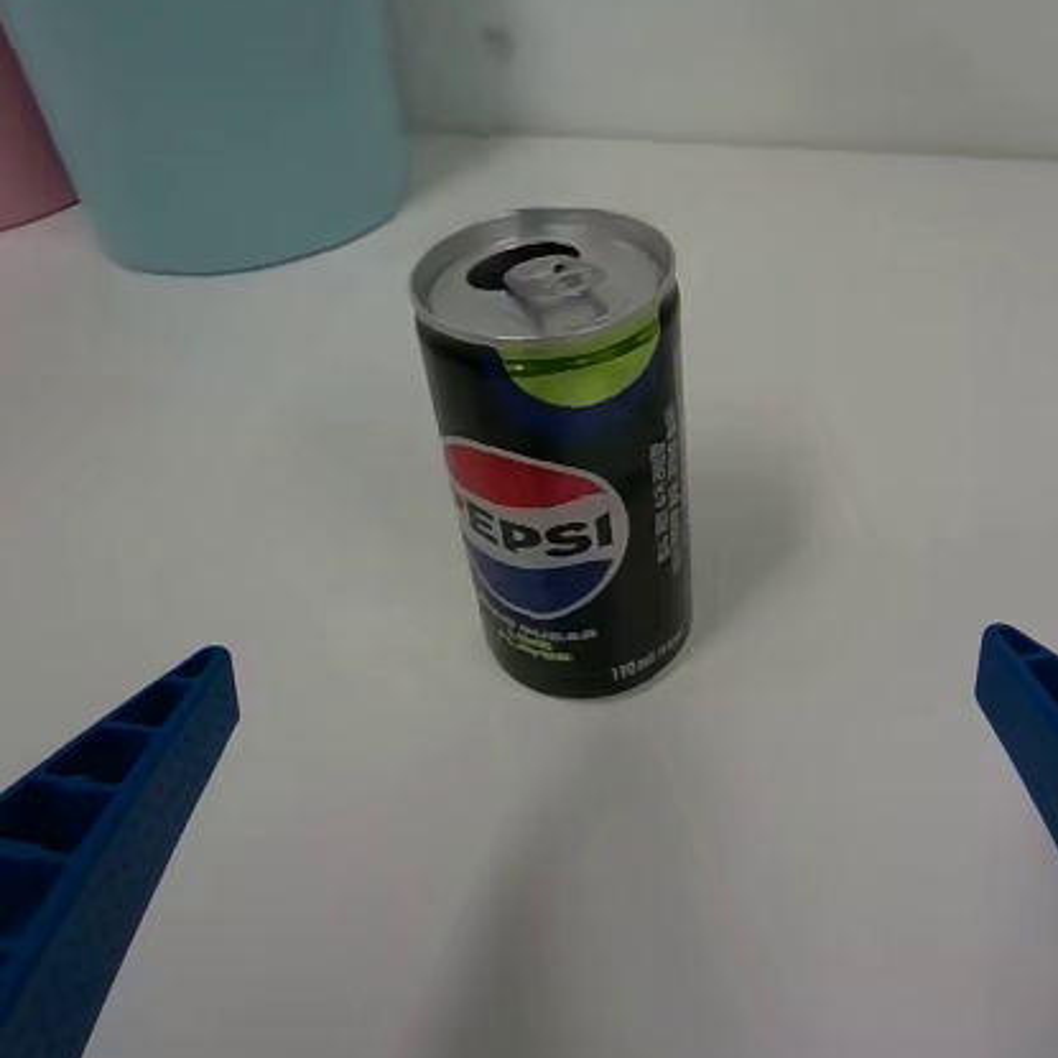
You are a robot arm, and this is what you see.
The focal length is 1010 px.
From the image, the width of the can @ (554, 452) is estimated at 0.049 m.
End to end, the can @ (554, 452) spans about 0.112 m.
